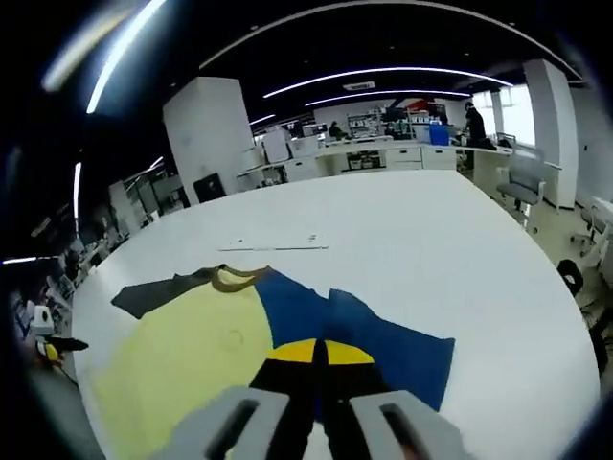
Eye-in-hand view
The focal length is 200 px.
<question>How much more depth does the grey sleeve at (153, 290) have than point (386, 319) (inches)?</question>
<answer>6.1 inches</answer>
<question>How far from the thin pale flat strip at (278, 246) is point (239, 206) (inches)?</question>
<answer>19.7 inches</answer>
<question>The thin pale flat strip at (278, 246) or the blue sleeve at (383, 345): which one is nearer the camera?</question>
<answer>The blue sleeve</answer>
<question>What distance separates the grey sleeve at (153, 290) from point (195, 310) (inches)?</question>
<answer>8.5 inches</answer>
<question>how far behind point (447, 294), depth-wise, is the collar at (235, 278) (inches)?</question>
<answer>5.0 inches</answer>
